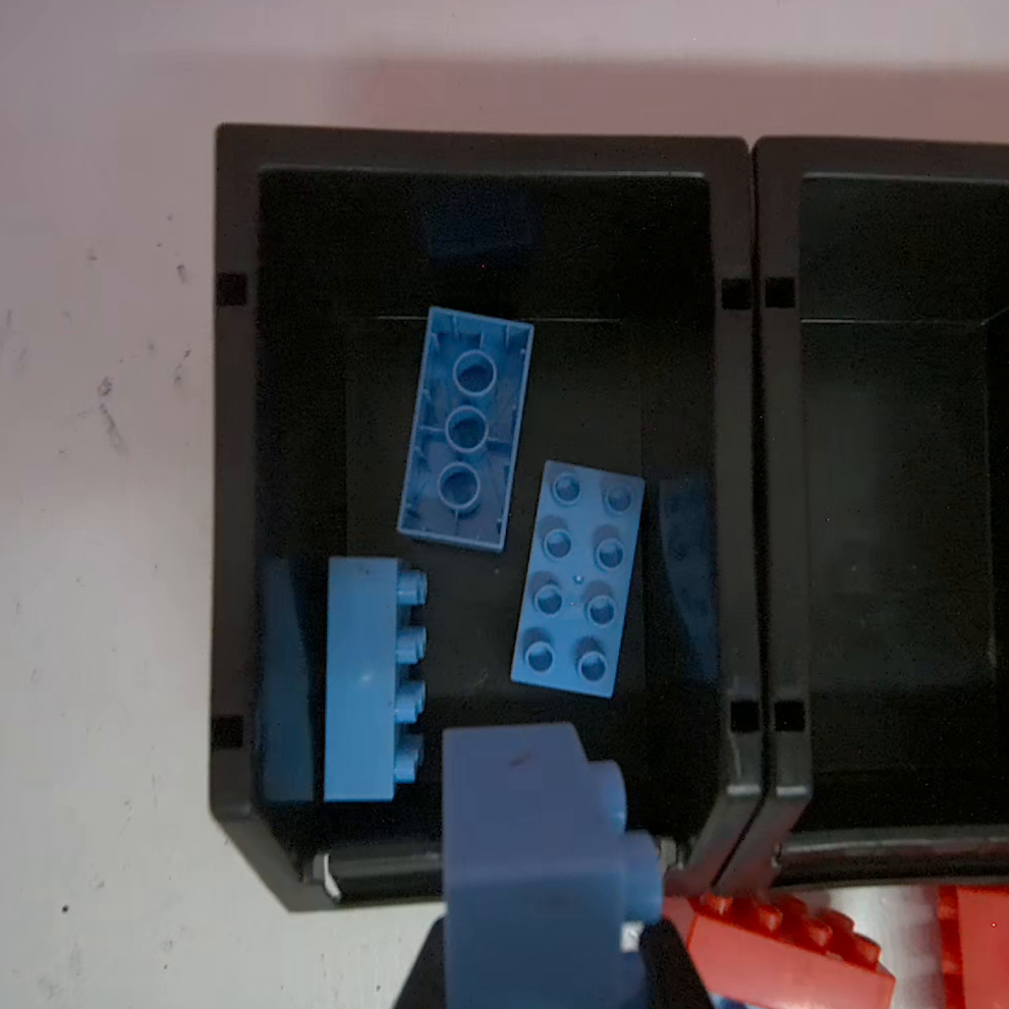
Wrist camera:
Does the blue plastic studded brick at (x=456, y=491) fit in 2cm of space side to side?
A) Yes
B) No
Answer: B
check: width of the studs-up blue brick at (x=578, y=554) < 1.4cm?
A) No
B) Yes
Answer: A
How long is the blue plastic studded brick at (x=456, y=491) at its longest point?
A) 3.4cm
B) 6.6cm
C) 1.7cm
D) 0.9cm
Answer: B
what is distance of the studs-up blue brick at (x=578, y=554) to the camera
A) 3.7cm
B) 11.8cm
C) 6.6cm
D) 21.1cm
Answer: D
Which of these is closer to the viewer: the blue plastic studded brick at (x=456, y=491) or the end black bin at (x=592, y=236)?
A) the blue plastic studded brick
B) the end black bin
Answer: B
